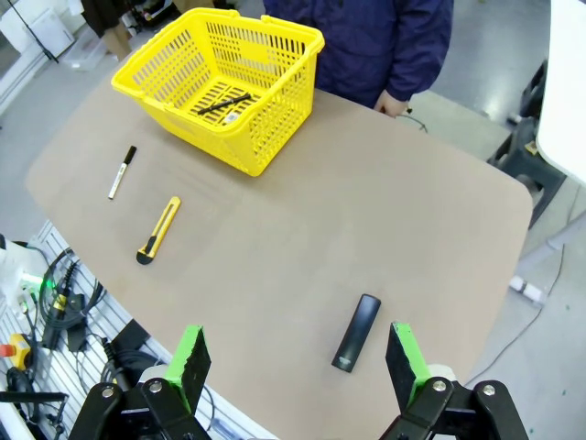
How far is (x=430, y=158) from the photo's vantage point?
0.58 meters

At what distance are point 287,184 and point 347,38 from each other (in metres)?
0.38

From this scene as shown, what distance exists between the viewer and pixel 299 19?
691 millimetres

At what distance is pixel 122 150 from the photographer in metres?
0.71

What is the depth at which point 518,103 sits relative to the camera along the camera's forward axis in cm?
170.3

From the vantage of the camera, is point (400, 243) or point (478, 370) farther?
point (478, 370)

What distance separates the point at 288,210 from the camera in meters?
0.58

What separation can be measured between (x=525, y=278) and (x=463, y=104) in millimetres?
1077

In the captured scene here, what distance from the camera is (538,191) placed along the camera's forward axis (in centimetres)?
145.3

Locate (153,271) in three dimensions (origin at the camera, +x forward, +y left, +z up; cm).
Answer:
(57.6, 26.0, -7.8)

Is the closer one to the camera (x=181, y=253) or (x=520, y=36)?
(x=181, y=253)

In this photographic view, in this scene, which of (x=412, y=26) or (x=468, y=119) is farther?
(x=468, y=119)

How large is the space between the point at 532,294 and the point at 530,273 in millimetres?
130

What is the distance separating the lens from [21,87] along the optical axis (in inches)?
105.22

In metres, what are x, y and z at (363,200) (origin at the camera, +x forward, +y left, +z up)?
(0.566, -0.121, 0.051)

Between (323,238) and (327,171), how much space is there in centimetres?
13.0

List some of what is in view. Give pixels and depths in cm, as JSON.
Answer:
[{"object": "slim black pen", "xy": [224, 104], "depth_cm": 68.9}, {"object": "basket", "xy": [219, 82], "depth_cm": 73.0}]

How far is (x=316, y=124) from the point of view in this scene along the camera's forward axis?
2.108 feet
